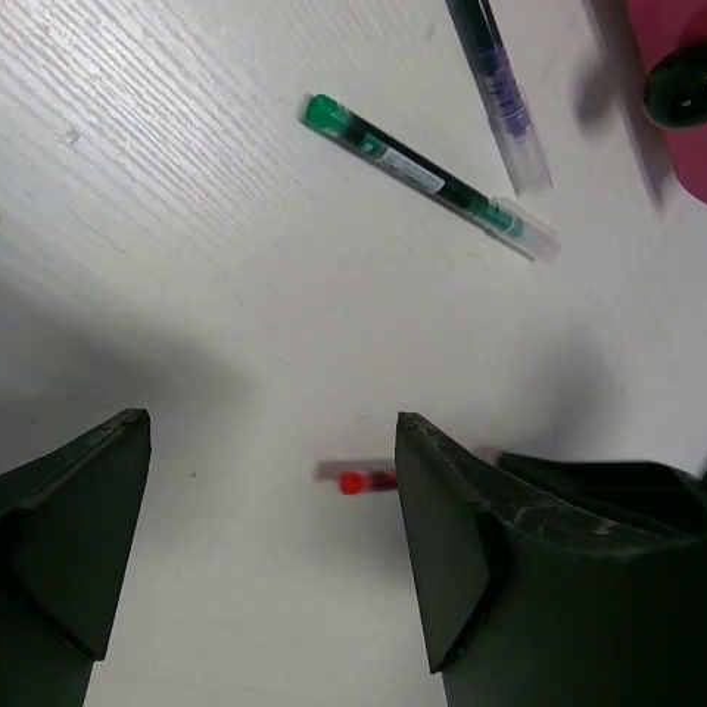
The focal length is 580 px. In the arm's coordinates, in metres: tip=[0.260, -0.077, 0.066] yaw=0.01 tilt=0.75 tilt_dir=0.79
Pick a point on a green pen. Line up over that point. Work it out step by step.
Green pen: pixel (326, 117)
Where the gripper would land: (185, 357)
Gap right in the image ≈ 0.049 m
Gap up in the image ≈ 0.075 m
Image right, in the arm's axes = (cos(yaw), sin(yaw)) = (cos(0.01), sin(0.01)) = (1.000, 0.010)
Image up, in the arm's axes = (-sin(yaw), cos(yaw)) = (-0.010, 1.000)
Move = gap right · image right + gap up · image up = 0.049 · (1.000, 0.010) + 0.075 · (-0.010, 1.000) = (0.048, 0.075) m
Goal = tip + move = (0.260, -0.077) + (0.048, 0.075) = (0.308, -0.002) m
Length of the move = √(0.048² + 0.075²) = 0.089 m
Lined up already (within 0.02 m)? 0.089 ≥ 0.02, so no
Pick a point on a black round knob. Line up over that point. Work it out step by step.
Black round knob: pixel (690, 87)
Where the gripper would land: (185, 357)
Gap right in the image ≈ 0.187 m
Gap up in the image ≈ 0.085 m
Image right, in the arm's axes = (cos(yaw), sin(yaw)) = (cos(0.01), sin(0.01)) = (1.000, 0.010)
Image up, in the arm's axes = (-sin(yaw), cos(yaw)) = (-0.010, 1.000)
Move = gap right · image right + gap up · image up = 0.187 · (1.000, 0.010) + 0.085 · (-0.010, 1.000) = (0.186, 0.087) m
Goal = tip + move = (0.260, -0.077) + (0.186, 0.087) = (0.446, 0.010) m
Length of the move = √(0.186² + 0.087²) = 0.205 m
Lined up already (within 0.02 m)? 0.205 ≥ 0.02, so no
